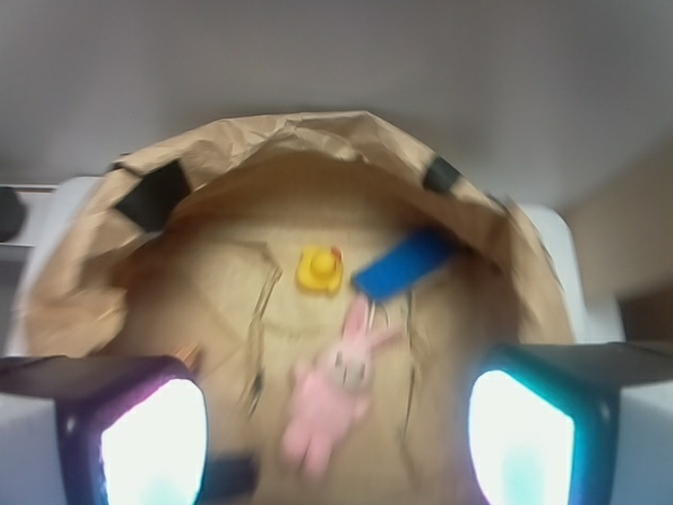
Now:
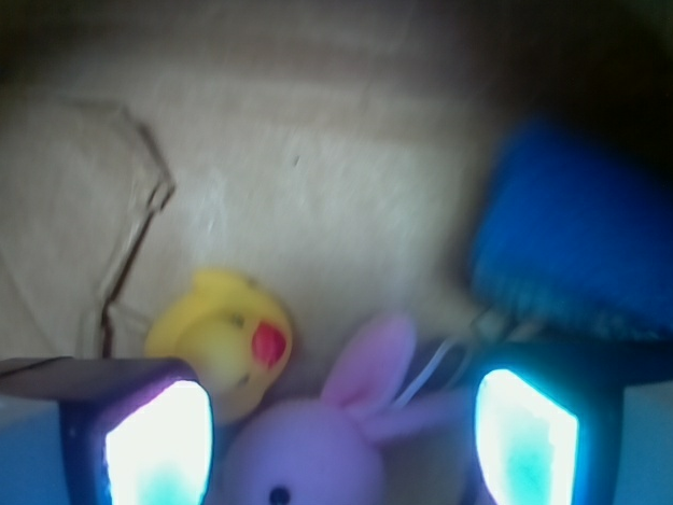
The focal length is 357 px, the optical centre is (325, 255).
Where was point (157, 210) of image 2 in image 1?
[276, 280]
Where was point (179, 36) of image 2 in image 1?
[279, 216]
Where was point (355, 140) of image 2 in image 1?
[347, 248]
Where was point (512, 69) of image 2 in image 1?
[398, 218]
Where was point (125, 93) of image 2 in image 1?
[259, 237]
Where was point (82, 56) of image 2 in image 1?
[239, 224]
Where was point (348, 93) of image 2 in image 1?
[343, 231]
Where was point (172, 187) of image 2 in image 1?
[281, 271]
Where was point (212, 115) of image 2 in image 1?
[294, 243]
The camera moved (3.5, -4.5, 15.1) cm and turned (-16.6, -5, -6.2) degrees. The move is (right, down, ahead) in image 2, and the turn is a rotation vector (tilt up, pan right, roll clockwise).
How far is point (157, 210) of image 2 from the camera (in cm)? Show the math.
In image 1: (276, 280)
Lens distortion: small
Without the rotation = (276, 280) rotated by (16.6, 5, 6.2) degrees = (310, 172)
Shift in x = 310 − 157 = 153 px
Pixels from centre = 310 − 325 = -15 px
Depth = (focal length × move right − pixels from centre × move ahead) ÷ shift = (357 × 3.5 − (-15) × 15.1) ÷ 153 = (1249.5 − (-226.5)) ÷ 153 = 1476 ÷ 153 = 9.6 cm
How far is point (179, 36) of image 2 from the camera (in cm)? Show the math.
In image 1: (279, 216)
Lens distortion: too large to triangulate
Depth ≈ 9.0 cm
